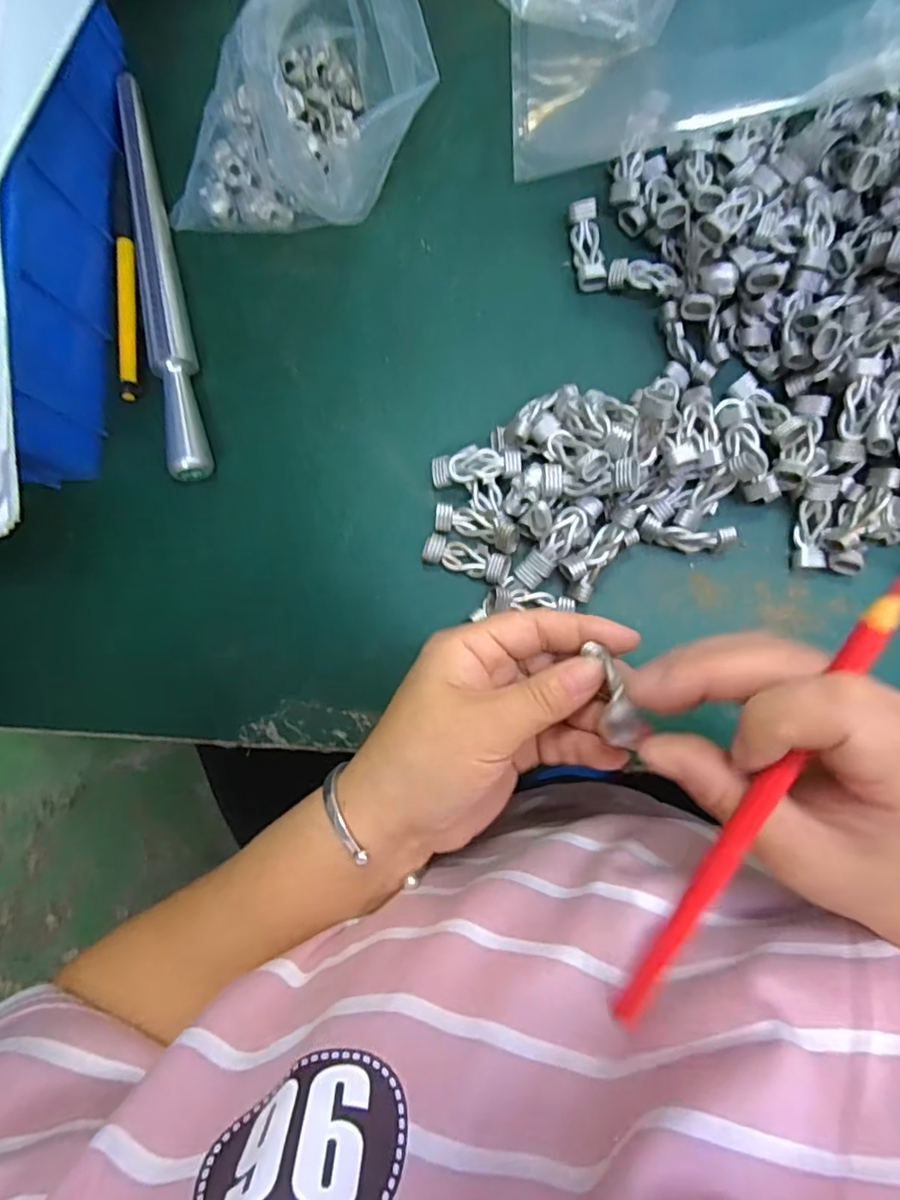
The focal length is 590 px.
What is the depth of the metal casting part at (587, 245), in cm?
31.5
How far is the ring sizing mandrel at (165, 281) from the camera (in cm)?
32.8
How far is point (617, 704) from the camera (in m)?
0.217
